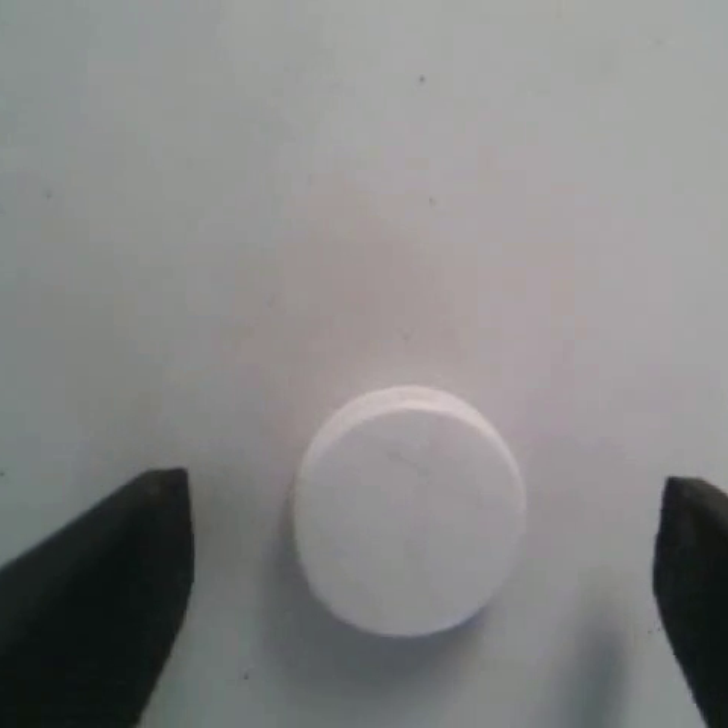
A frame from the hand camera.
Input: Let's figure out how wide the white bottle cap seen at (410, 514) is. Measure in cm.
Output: 3.9 centimeters
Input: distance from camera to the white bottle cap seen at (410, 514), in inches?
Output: 4.8 inches
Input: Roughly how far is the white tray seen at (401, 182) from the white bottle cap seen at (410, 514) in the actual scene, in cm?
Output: 5.6 centimeters
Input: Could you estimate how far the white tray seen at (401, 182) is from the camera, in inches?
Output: 5.0 inches
